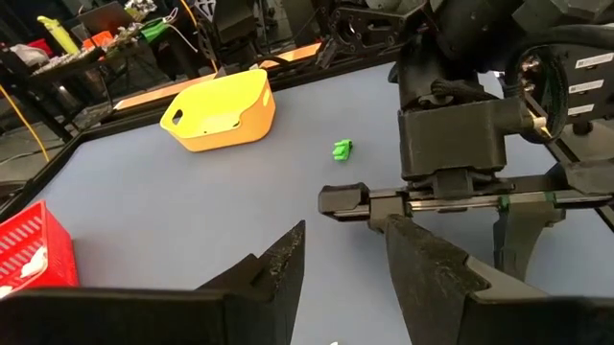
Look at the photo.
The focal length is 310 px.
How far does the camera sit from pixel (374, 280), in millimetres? 238
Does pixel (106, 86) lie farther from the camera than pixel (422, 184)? yes
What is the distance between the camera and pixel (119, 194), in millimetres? 439
